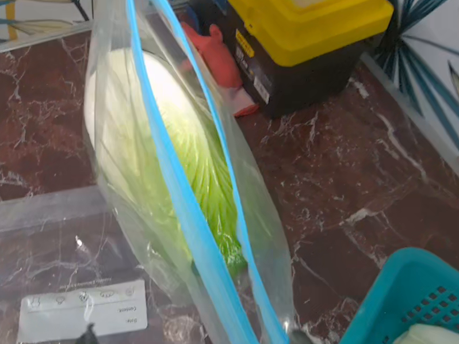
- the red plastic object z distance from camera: 24 in
